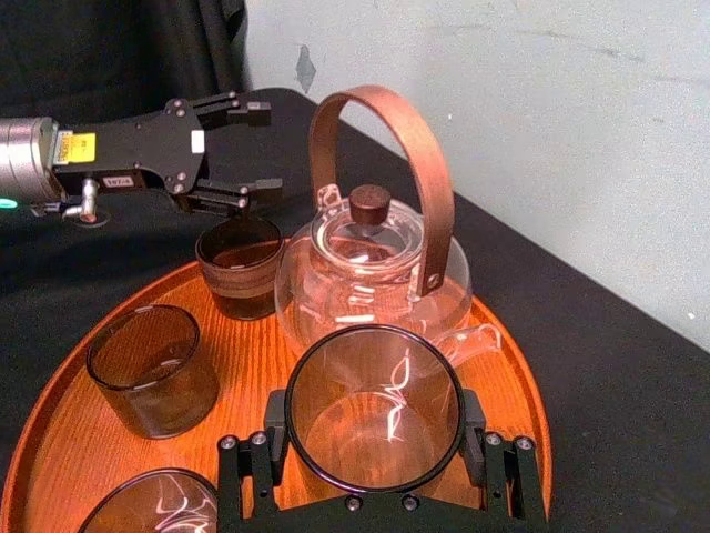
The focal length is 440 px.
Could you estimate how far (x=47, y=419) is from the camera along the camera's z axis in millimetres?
293

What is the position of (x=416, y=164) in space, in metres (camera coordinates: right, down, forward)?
(0.029, -0.053, 0.212)

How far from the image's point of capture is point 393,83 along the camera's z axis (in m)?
0.54

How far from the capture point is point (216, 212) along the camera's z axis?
313 mm

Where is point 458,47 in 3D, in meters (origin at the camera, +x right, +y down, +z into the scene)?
(0.101, -0.225, 0.431)

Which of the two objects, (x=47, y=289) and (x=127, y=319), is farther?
(x=47, y=289)

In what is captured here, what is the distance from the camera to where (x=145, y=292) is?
0.37 m

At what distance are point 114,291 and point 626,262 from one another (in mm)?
450

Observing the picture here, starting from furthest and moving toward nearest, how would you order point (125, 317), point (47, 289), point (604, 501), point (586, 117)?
point (47, 289), point (586, 117), point (125, 317), point (604, 501)

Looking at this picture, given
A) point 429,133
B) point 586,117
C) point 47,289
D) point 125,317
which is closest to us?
point 429,133

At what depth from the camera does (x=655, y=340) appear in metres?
0.34

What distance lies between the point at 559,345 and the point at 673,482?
0.358 ft

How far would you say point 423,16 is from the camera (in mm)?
455

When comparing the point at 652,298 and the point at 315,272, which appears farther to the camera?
the point at 652,298

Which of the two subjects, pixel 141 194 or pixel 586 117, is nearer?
pixel 586 117

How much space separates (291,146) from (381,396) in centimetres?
48.3

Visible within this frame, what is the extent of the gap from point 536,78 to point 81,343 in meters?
0.43

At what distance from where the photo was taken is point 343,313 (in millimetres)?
275

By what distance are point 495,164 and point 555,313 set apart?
0.562ft

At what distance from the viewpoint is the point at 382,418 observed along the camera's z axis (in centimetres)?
20.0

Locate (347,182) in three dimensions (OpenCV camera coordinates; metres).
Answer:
(-0.012, -0.110, 0.530)

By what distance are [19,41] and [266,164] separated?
563 millimetres

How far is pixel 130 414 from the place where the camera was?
26.4cm
